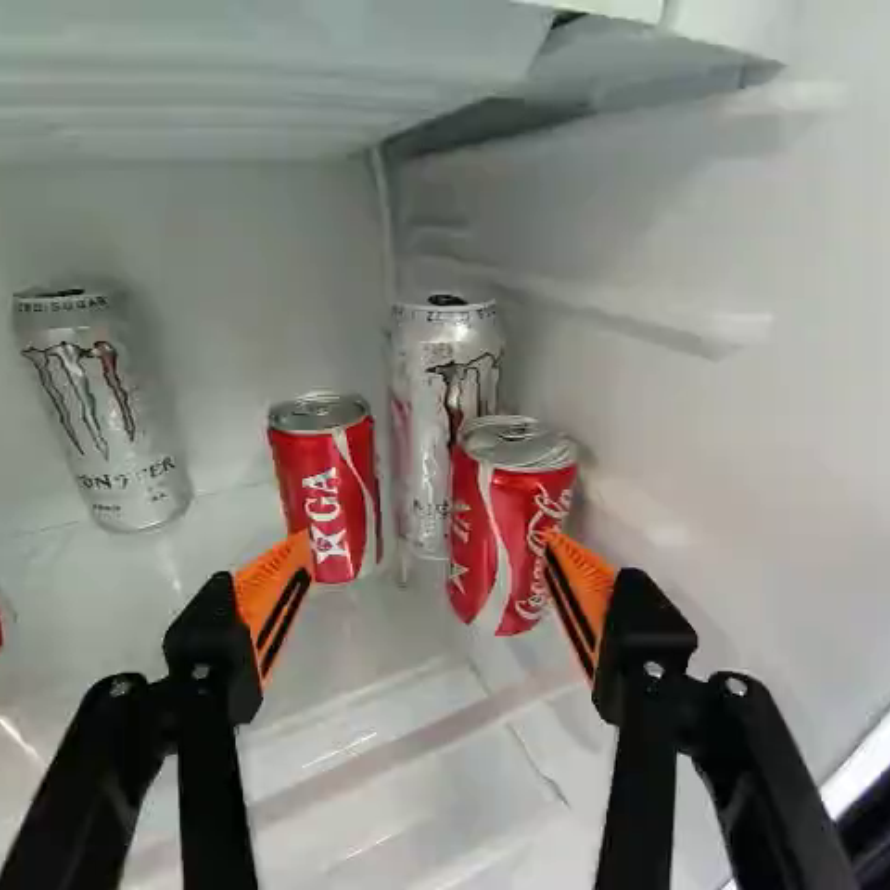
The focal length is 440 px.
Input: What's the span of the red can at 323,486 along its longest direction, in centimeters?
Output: 11 centimeters.
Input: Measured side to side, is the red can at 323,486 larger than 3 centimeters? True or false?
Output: True.
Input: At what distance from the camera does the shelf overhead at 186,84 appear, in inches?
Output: 5 inches.
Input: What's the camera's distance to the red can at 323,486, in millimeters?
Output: 230 millimeters.
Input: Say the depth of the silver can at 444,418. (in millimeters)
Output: 229 millimeters.
